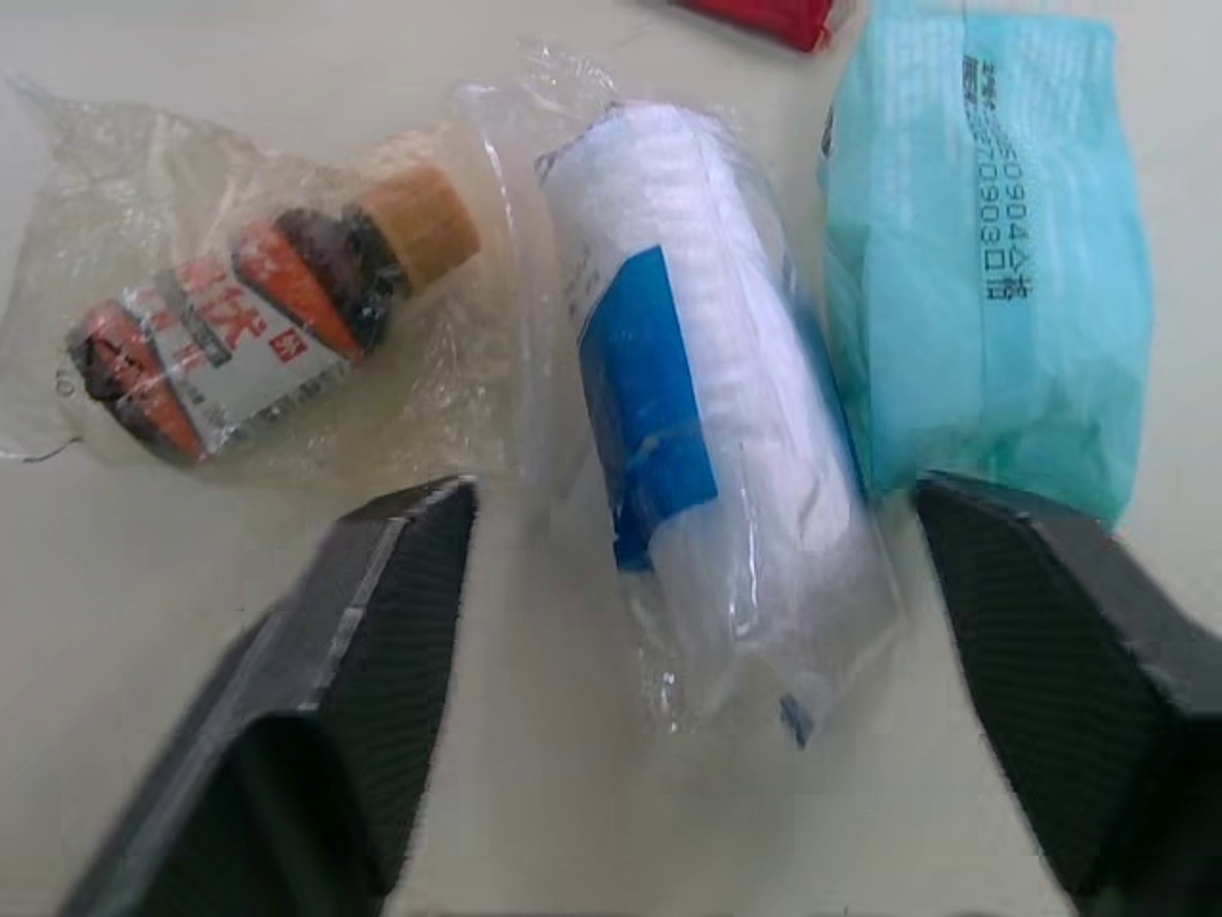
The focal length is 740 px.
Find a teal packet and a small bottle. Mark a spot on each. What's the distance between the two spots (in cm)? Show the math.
Teal packet: pixel (995, 249), depth ≈ 11.1 cm
Small bottle: pixel (268, 337), depth ≈ 11.8 cm
Difference in the image plane ≈ 11.4 cm
Depth difference = 11.8 − 11.1 = 0.7 cm
Distance = √(difference in the image plane² + depth difference²) = √(11.4² + 0.7²) = 11.4 cm
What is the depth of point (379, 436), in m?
0.127
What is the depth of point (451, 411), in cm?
12.8
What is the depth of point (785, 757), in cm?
10.3
